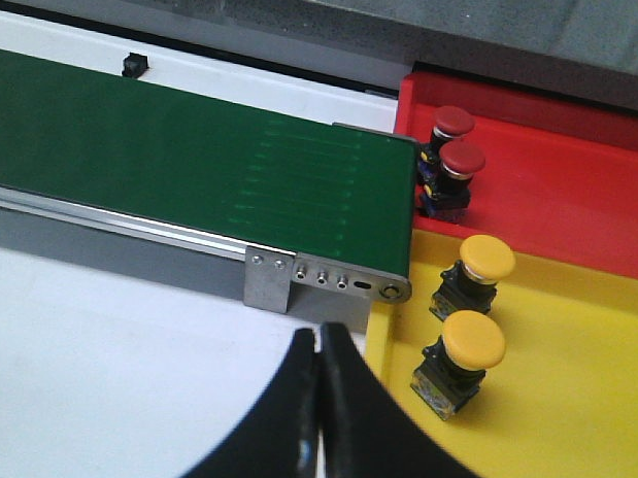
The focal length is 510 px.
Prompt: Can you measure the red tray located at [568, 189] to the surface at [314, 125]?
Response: approximately 0.28m

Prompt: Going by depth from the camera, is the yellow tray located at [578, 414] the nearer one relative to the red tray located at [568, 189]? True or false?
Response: true

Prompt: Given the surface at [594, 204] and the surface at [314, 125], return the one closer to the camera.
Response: the surface at [314, 125]

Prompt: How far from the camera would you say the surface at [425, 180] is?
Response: approximately 0.45m

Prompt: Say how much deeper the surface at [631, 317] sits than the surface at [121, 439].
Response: approximately 0.11m

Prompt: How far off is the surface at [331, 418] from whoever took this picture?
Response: approximately 0.09m

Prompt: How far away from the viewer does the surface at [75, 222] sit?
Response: approximately 0.35m

